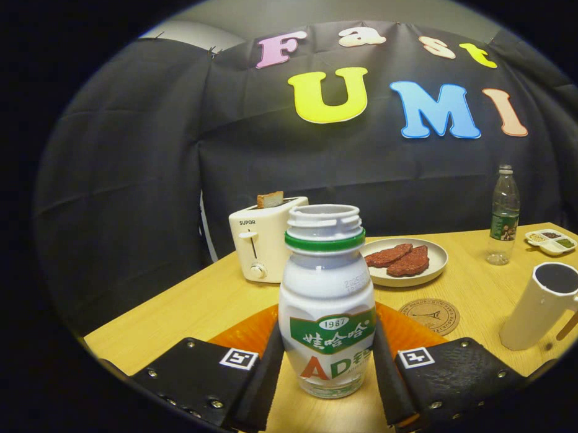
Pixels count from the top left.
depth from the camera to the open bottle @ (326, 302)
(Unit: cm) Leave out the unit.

8.8

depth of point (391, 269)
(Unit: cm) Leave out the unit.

33.4

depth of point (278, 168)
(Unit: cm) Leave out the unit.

73.0

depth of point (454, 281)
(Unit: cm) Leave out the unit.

24.1

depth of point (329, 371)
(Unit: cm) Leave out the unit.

8.8

